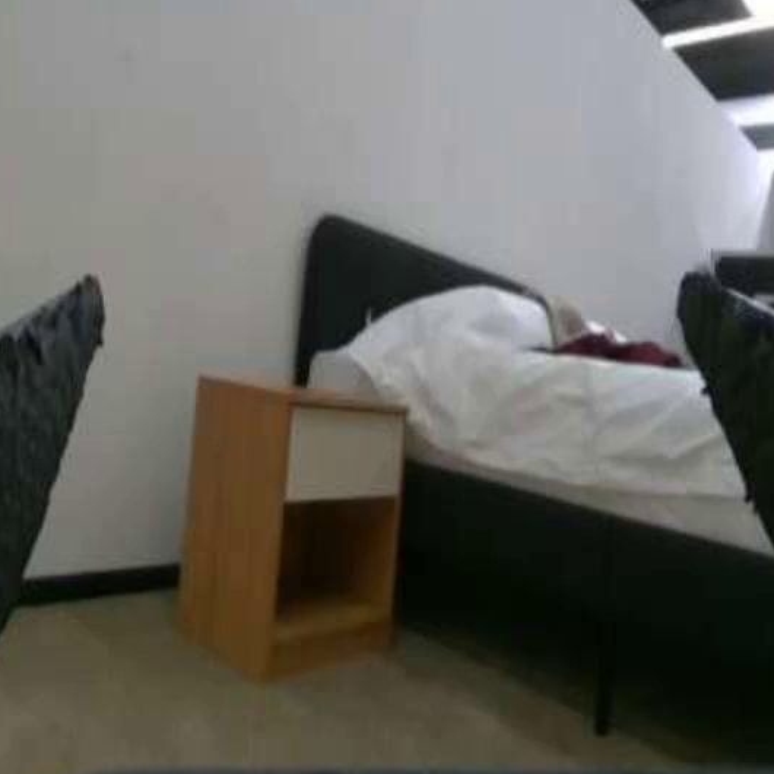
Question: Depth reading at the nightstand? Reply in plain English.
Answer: Roughly 1.38 metres.

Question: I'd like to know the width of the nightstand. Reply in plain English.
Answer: About 0.47 metres, judging by the image.

